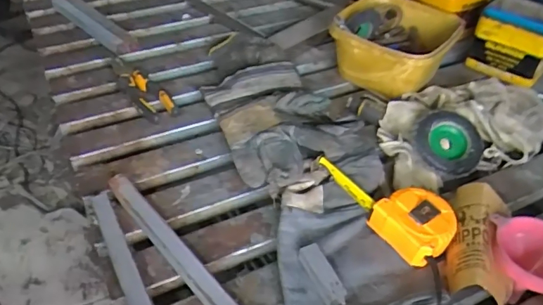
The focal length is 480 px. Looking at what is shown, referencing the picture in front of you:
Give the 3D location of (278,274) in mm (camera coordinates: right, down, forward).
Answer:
(8, 125, 495)

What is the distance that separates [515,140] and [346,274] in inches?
12.43

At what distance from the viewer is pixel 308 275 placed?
1.626 feet

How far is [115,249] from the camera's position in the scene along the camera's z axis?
515 millimetres

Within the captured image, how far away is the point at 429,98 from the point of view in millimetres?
693

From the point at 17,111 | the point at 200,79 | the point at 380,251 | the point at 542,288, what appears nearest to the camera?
the point at 542,288

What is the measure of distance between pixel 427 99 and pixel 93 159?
0.471 m

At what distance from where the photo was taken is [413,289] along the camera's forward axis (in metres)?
0.490

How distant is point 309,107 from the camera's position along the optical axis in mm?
627

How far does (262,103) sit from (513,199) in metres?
0.339

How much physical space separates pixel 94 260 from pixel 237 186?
3.437 feet

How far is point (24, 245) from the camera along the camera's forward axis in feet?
4.945

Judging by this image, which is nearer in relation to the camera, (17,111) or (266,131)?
(266,131)

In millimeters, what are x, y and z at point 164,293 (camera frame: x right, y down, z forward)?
(-113, 148, 507)

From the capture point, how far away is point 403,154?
2.036 ft

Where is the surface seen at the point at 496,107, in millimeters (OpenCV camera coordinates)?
(311, -63, 668)

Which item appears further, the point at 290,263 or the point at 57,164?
the point at 57,164

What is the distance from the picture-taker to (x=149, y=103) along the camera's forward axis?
712 mm

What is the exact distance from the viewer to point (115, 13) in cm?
93.2

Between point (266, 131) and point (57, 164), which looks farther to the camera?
point (57, 164)

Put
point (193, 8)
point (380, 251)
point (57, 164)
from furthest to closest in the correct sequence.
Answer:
point (57, 164), point (193, 8), point (380, 251)

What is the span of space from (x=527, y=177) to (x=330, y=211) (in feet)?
0.876

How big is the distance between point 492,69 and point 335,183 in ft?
1.253
